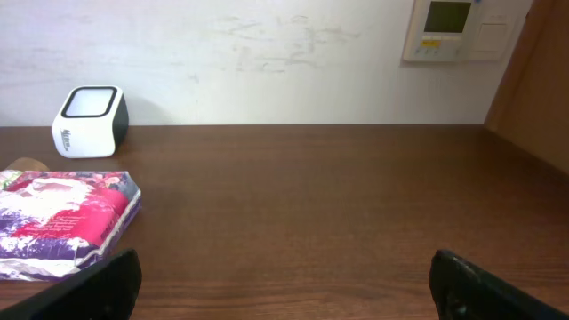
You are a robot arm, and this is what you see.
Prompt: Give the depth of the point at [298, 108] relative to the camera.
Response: 62.5 centimetres.

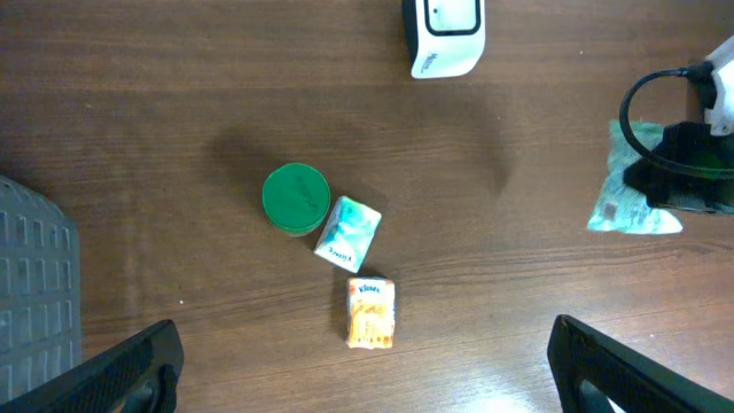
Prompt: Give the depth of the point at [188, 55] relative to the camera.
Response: 44.5 centimetres.

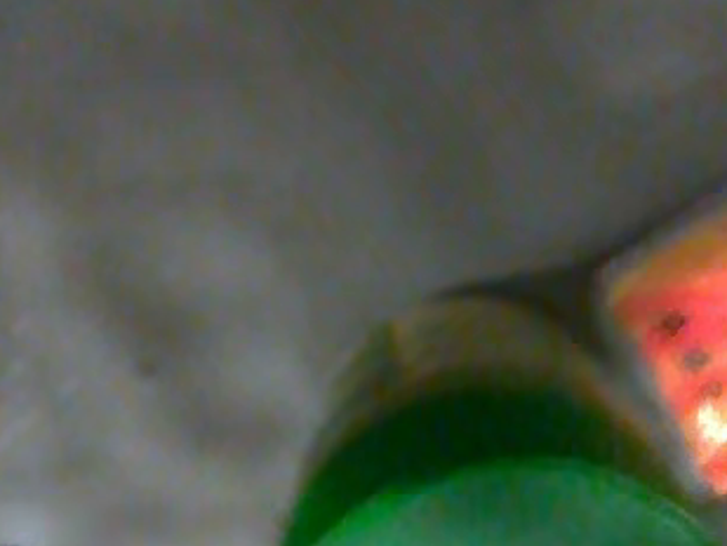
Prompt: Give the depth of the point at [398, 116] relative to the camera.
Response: 15.7 centimetres.

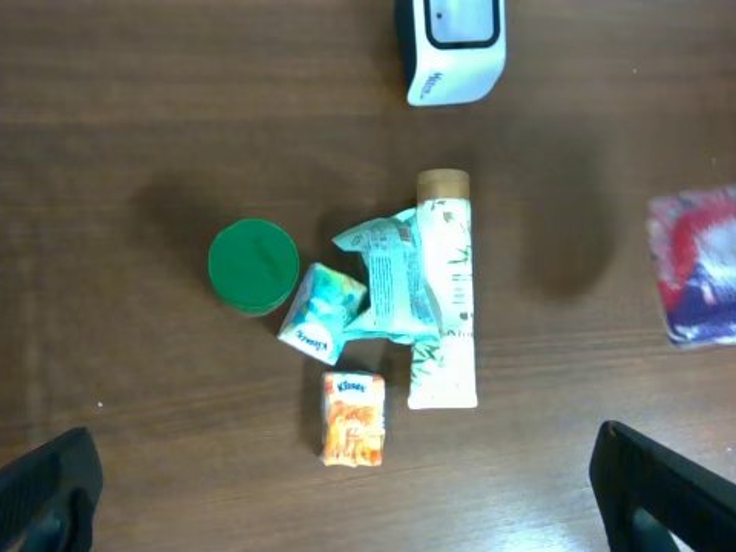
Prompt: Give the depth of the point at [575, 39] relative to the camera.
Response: 56.5 centimetres.

